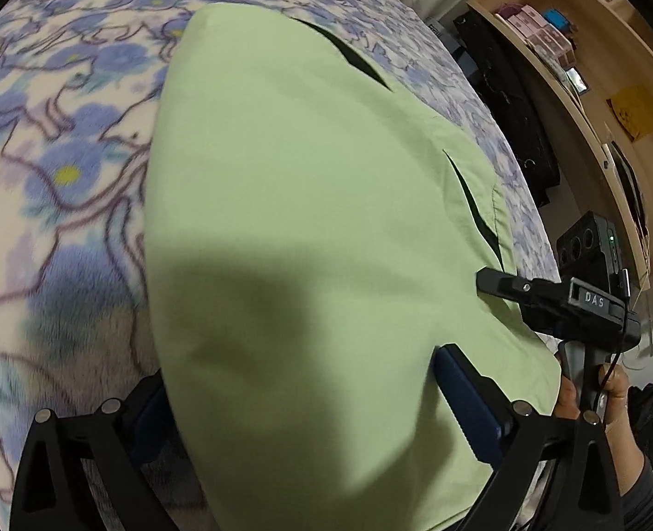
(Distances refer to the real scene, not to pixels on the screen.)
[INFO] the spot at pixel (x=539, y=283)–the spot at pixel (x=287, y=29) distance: 220 millimeters
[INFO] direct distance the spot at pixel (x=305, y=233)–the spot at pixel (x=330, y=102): 66 millimeters
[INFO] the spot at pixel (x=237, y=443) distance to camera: 65 millimeters
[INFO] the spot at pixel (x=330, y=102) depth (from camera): 110 millimeters
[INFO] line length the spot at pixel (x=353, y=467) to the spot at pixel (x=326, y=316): 51 millimeters
